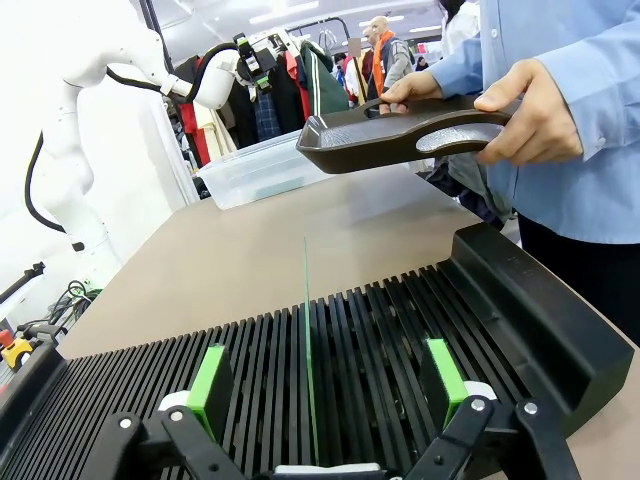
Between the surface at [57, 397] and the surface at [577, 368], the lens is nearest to the surface at [577, 368].
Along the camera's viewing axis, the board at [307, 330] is 26 centimetres out.
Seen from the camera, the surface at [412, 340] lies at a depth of 22 centimetres.
